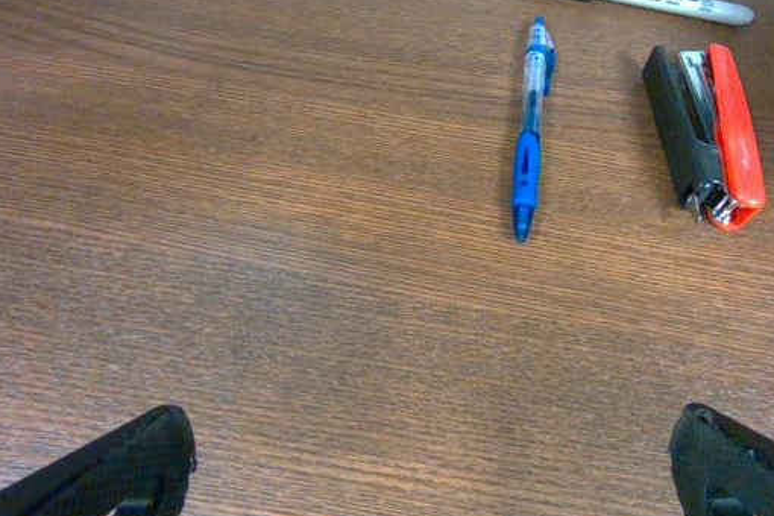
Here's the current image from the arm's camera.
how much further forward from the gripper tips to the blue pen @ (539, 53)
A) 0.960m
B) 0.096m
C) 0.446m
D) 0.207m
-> D)
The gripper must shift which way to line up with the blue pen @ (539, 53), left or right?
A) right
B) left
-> A)
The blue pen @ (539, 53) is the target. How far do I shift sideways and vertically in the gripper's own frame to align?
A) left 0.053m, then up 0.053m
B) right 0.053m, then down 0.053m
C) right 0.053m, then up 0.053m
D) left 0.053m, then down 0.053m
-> C)
